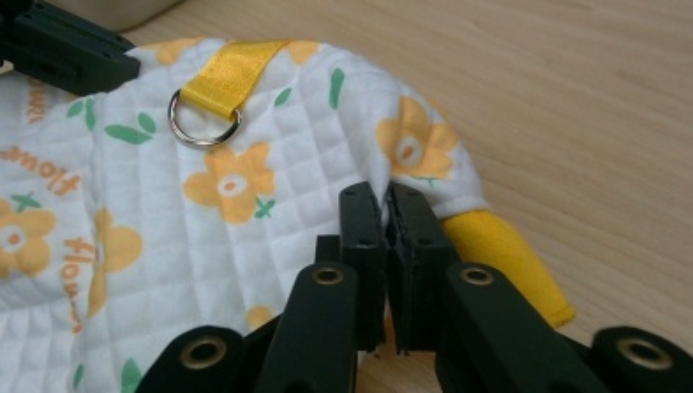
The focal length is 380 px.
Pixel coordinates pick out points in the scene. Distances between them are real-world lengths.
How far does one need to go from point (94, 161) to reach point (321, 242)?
0.254 feet

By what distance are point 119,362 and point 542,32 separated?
0.272 metres

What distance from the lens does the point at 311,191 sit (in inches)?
3.94

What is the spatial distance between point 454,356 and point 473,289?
0.046 ft

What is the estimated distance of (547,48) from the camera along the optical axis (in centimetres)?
23.0

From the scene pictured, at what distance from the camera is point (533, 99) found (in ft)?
0.679

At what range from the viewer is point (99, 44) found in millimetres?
139

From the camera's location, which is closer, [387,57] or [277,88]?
[277,88]

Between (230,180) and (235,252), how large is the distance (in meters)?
0.022

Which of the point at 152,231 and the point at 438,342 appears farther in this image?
the point at 152,231

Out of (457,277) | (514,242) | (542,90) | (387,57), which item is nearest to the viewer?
(457,277)

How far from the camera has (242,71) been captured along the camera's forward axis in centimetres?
11.7

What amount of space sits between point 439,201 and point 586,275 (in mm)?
94

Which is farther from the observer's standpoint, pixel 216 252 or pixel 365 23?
pixel 365 23

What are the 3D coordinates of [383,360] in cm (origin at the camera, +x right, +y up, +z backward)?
(1.3, -5.9, -13.8)

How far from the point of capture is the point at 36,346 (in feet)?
0.351

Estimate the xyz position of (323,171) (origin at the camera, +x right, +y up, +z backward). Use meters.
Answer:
(-0.006, 0.007, -0.101)

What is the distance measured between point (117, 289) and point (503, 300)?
84 mm

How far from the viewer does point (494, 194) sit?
17.6 cm

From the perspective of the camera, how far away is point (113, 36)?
0.496 ft

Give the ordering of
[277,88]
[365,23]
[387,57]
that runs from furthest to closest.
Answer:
[365,23]
[387,57]
[277,88]

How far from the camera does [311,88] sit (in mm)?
112

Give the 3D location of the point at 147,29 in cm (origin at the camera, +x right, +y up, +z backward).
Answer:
(-15.4, 13.0, -29.2)
